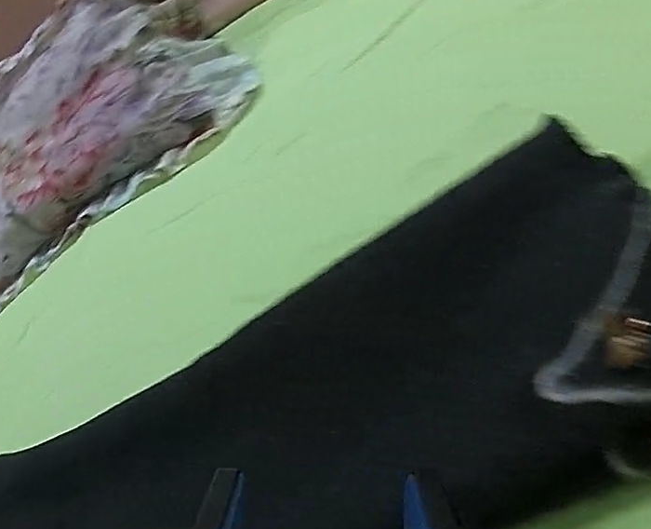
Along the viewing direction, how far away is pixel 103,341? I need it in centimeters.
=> 37.7 centimeters from the camera.
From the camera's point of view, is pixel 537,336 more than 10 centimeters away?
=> yes
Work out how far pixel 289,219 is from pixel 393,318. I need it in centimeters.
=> roughly 16.4 centimeters
